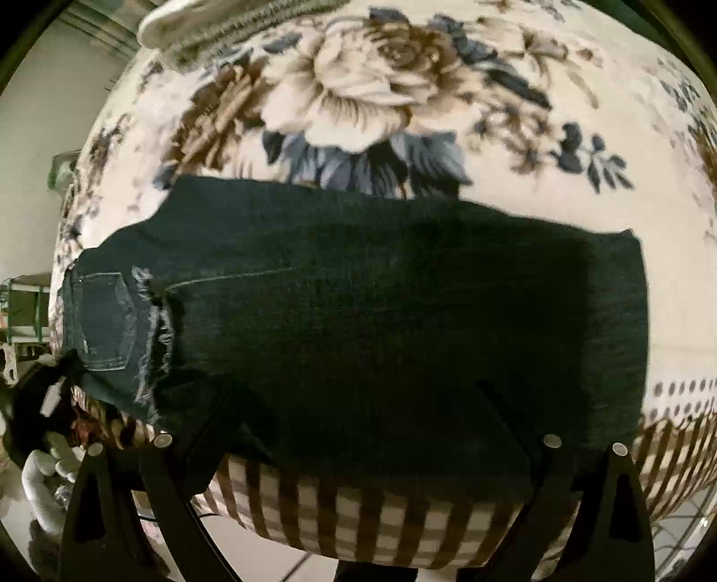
camera distance: point (278, 361) less than point (276, 162)?
[1] No [2] Yes
[2]
What's the depth of point (224, 259) in this frame?
[1] 4 centimetres [2] 7 centimetres [3] 12 centimetres [4] 20 centimetres
[4]
Tell me how far into the scene point (511, 172) sits, measured from the camera.
[1] 16 centimetres [2] 40 centimetres [3] 26 centimetres
[1]
In terms of distance to the camera, which is greater: point (265, 354) or point (518, 240)?
[1] point (265, 354) [2] point (518, 240)
[1]
Give the depth of point (282, 72) relative to the camera.
[1] 22 centimetres [2] 12 centimetres
[1]
dist point (265, 354) to point (518, 240)?
[1] 9 centimetres [2] 78 centimetres [3] 38 centimetres [4] 19 centimetres
[4]
